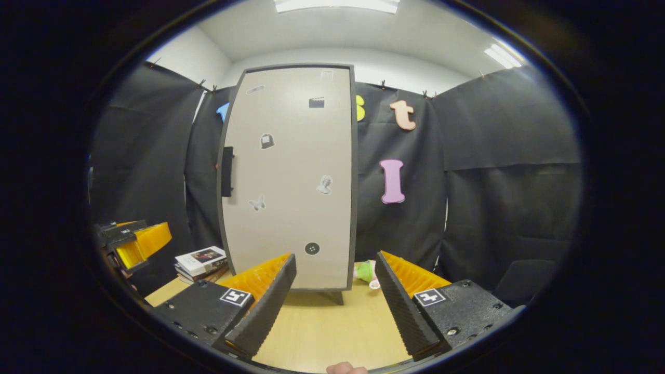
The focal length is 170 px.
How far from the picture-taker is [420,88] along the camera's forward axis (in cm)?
105.3

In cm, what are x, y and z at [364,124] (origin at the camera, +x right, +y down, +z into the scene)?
(20.5, -49.2, 101.2)

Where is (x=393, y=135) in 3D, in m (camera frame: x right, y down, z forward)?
(0.392, -0.413, 1.007)

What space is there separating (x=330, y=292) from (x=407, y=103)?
56.37 inches

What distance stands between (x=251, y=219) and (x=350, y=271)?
33.7 centimetres

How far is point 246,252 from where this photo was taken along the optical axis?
0.427 m

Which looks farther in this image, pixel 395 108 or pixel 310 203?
pixel 395 108

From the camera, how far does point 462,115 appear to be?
791 millimetres

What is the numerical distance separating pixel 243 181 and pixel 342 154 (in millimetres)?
282

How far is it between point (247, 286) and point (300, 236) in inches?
14.26

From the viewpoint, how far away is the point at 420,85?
1.054 metres

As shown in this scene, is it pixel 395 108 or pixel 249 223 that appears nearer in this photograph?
pixel 249 223

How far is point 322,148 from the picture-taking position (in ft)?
1.390

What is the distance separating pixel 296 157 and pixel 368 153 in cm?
67.8

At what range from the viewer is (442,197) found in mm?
1024

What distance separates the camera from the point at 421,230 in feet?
3.376

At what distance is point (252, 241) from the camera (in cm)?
42.6

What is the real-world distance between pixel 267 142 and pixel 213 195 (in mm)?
773

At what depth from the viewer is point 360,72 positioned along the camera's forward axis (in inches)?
40.44

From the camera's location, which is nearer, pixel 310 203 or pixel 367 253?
pixel 310 203

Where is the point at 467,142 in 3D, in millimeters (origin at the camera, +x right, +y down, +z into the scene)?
(879, -361, 799)
